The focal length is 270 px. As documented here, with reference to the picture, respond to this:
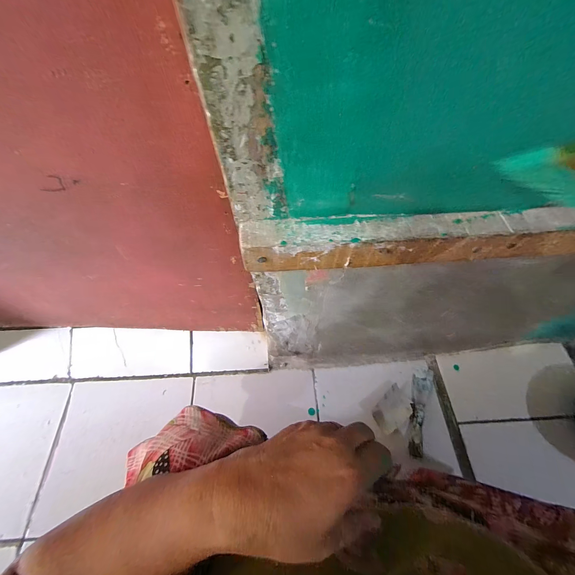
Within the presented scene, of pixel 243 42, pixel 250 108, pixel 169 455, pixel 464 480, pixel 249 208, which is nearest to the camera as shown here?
pixel 243 42

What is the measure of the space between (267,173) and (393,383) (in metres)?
0.634

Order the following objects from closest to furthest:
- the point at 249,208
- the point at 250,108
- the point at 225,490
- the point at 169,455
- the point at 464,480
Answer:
the point at 250,108, the point at 225,490, the point at 249,208, the point at 169,455, the point at 464,480

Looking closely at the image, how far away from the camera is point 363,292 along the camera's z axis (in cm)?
37.6

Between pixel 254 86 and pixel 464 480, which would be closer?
pixel 254 86

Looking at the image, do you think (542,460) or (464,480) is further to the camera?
(542,460)

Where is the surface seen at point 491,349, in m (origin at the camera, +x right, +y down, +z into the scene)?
(0.520, 0.159, 0.679)

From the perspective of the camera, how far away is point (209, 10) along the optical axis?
116 mm

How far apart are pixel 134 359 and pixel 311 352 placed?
473 millimetres

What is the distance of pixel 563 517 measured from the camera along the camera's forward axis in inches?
13.99

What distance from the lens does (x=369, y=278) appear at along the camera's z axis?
34.6cm

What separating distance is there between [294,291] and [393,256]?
0.471ft

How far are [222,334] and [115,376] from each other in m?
0.298

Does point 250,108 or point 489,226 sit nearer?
point 250,108

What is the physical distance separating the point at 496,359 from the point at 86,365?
1.047 m

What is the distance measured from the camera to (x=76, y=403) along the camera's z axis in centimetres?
66.6

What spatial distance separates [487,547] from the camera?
0.222 meters

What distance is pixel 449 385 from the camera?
0.672 metres

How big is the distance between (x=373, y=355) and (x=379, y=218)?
1.742 ft

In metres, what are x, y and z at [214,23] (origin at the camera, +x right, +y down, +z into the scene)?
(-0.033, -0.119, 0.120)

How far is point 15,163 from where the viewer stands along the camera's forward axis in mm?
321

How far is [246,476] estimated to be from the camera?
0.603 ft

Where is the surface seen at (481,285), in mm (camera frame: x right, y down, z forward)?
(267, -2, 367)
